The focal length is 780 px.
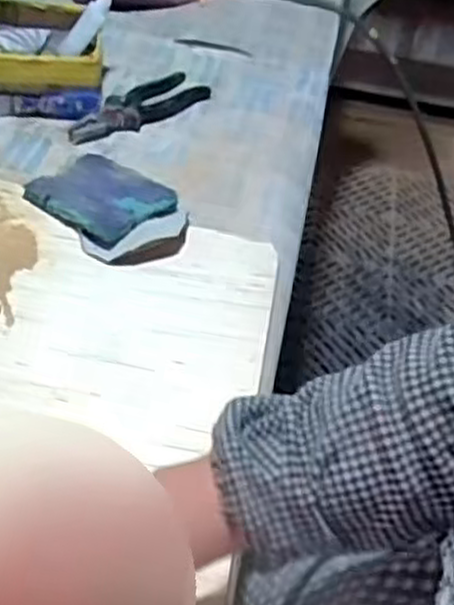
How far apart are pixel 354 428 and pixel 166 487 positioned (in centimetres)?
12.5

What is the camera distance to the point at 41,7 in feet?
2.99

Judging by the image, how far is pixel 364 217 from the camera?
6.039 feet

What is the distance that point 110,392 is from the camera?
2.020ft

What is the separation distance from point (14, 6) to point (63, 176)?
0.927 ft

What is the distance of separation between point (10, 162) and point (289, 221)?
29.3cm

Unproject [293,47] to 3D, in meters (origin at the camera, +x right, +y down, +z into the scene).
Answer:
(0.088, -0.337, 1.019)

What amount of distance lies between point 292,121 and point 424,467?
1.945ft

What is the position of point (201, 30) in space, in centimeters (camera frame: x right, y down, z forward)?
(-3.4, -36.2, 101.8)

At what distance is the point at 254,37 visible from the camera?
102.2 centimetres

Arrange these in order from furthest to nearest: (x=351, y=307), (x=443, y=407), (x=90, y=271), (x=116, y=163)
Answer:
(x=351, y=307), (x=116, y=163), (x=90, y=271), (x=443, y=407)

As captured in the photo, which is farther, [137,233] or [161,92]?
[161,92]

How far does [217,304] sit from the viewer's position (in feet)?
2.26

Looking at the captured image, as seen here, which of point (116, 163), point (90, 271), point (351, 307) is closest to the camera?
point (90, 271)

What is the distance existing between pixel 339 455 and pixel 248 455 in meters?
0.04

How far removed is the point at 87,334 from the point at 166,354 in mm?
69

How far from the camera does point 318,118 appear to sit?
91.6 centimetres

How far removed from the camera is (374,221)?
183.8 centimetres

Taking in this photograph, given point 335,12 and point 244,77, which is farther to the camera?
point 335,12

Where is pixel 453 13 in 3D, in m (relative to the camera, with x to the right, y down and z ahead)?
(0.559, -0.713, 1.910)

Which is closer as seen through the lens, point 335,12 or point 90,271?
point 90,271

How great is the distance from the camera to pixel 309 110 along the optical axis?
91.6 cm

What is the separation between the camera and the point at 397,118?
6.954ft
